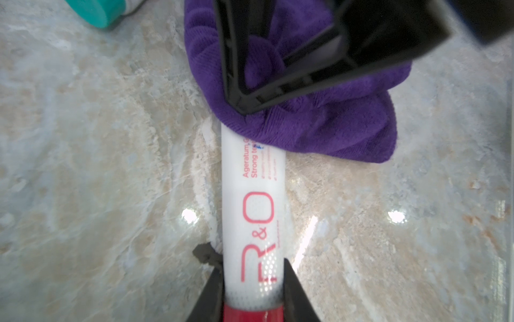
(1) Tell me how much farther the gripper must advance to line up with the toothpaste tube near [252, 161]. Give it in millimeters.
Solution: The axial distance from the jaws to the toothpaste tube near [252, 161] is 19 mm.
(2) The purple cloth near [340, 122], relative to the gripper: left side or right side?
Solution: Compared with the jaws, the purple cloth near [340, 122] is off to the right.
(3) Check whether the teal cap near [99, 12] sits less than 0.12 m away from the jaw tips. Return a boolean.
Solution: False
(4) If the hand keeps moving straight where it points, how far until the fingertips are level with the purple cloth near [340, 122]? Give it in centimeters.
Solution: For the fingertips to be even with the purple cloth near [340, 122], the arm must advance 4.4 cm.
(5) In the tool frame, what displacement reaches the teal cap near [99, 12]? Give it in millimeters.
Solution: In gripper coordinates, the offset from the fingertips to the teal cap near [99, 12] is 93 mm left, 114 mm up and 71 mm forward.
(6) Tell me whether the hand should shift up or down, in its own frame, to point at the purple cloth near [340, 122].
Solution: In the tool frame, the vertical direction toward the purple cloth near [340, 122] is up.
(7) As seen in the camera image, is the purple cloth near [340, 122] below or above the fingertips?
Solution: In the camera image, the purple cloth near [340, 122] is above the fingertips.
